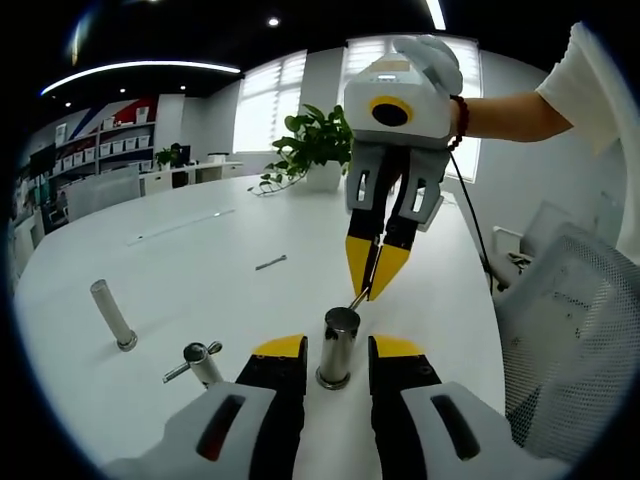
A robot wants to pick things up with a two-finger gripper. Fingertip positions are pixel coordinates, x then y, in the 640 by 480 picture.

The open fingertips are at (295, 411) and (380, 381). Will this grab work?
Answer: No

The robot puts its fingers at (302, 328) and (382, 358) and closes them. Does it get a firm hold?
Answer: Yes

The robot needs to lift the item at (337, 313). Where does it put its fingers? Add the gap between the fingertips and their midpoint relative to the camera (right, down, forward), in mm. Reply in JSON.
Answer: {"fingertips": [[305, 345], [369, 355]], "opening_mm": 41, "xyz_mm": [2, 68, 122]}

